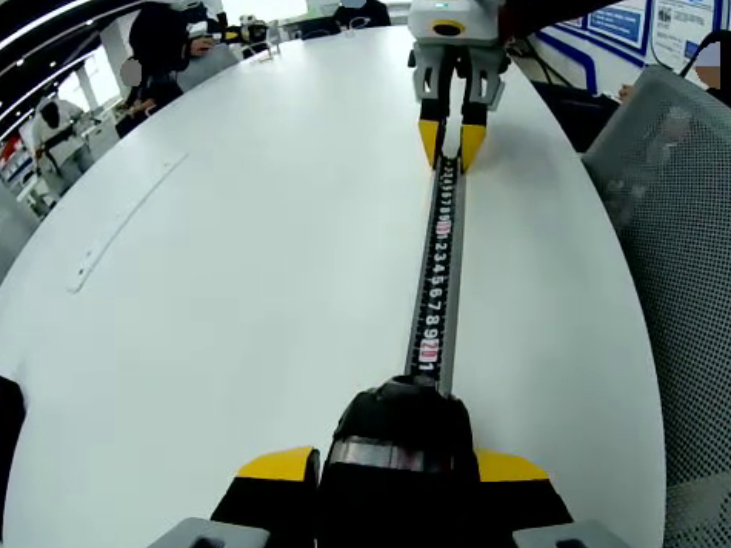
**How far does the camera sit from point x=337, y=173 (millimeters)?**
337 millimeters

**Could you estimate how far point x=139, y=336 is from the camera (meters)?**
0.234 meters

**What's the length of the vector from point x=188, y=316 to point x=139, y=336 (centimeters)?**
5.9 centimeters

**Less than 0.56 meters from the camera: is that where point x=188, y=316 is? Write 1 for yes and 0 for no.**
1

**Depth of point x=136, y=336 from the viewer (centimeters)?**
23.5 centimeters

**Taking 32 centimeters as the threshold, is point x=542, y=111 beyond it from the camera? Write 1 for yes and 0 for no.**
1

